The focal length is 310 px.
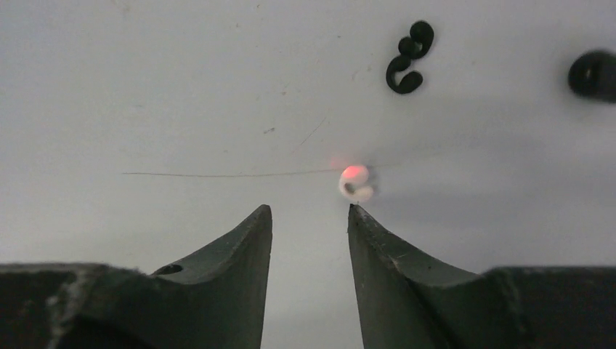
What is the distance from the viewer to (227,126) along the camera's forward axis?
0.658 ft

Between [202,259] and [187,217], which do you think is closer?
[202,259]

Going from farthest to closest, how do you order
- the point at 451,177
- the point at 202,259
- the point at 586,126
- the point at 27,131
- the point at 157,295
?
the point at 586,126, the point at 451,177, the point at 27,131, the point at 202,259, the point at 157,295

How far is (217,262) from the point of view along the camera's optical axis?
0.264 feet

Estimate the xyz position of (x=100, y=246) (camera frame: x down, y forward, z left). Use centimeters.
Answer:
(4.3, 18.9, 12.8)

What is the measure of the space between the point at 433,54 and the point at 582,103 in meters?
0.16

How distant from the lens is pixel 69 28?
0.563 ft

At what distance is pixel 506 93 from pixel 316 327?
0.794 feet

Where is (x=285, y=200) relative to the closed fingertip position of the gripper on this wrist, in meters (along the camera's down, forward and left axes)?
(0.000, 0.067, 0.017)

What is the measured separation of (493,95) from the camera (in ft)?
0.83

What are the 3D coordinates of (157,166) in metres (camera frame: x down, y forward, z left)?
(-0.006, 0.192, 0.094)

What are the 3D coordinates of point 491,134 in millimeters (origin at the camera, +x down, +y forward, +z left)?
(-34, 257, -150)

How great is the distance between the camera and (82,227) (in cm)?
18.5

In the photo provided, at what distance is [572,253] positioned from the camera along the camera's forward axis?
0.30m

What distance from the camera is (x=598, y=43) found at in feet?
0.90

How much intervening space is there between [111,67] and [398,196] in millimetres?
208

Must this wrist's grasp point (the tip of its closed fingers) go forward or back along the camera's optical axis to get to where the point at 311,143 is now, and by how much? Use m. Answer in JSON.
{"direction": "forward", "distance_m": 0.067}

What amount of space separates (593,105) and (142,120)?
0.37 meters

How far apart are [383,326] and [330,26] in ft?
0.63

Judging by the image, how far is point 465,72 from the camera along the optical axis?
24.3 centimetres

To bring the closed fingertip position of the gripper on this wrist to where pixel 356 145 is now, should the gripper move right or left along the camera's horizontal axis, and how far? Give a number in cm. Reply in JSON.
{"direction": "right", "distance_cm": 3.3}

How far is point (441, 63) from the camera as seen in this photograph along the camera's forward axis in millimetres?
236

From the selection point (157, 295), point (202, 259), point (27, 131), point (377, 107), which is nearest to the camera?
point (157, 295)

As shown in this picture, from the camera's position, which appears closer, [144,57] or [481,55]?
[144,57]

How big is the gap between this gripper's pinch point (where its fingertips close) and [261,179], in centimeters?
7.1

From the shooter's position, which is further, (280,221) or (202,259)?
(280,221)

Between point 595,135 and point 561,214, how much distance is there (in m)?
0.08
